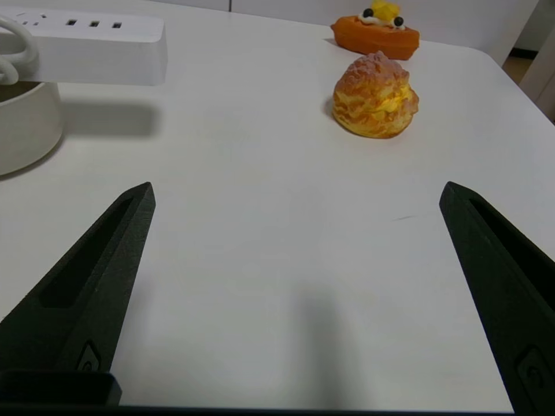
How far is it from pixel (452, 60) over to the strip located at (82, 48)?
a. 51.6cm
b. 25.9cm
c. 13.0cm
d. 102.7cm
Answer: a. 51.6cm
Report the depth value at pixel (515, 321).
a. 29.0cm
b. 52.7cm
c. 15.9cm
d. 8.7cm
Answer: d. 8.7cm
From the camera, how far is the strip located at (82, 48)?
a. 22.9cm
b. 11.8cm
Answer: a. 22.9cm
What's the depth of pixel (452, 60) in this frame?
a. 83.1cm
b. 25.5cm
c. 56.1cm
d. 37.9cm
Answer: c. 56.1cm
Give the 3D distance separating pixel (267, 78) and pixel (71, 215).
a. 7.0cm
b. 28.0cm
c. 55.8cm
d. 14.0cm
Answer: b. 28.0cm
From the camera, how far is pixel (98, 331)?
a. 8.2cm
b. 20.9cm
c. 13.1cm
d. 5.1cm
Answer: a. 8.2cm
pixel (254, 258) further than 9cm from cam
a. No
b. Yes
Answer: b. Yes
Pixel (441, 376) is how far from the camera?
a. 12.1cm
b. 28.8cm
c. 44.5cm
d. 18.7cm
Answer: d. 18.7cm
